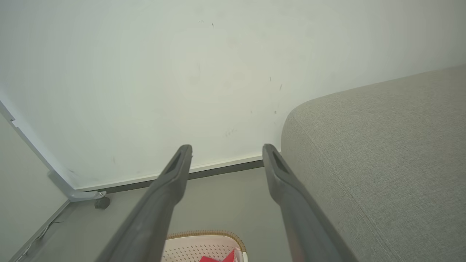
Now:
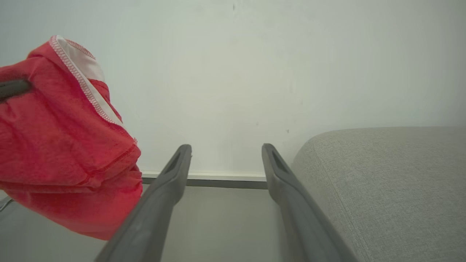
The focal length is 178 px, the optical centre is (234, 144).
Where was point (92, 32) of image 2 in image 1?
[104, 67]
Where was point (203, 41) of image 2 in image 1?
[193, 56]
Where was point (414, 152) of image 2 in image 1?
[361, 100]
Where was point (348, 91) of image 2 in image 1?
[314, 69]
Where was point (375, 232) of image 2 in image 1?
[333, 152]
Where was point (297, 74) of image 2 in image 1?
[271, 65]
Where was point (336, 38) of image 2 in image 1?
[293, 31]
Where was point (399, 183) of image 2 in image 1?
[348, 121]
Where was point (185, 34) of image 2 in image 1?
[177, 53]
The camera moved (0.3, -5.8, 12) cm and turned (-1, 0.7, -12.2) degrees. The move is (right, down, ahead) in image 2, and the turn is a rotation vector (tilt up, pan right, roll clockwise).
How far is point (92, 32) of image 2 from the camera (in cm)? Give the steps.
Match in image 1: (104, 67)
Lens distortion: too large to triangulate
Depth by eye ~ 47.5 cm
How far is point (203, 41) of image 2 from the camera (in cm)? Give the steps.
Match in image 1: (193, 56)
Lens distortion: small
With the camera's turn undone = (193, 56) rotated by (1, -0.7, 12.2) degrees = (210, 45)
Disparity in x = 210 - 203 = 7 px, too small to triangulate
Depth by eye ~ 45.6 cm
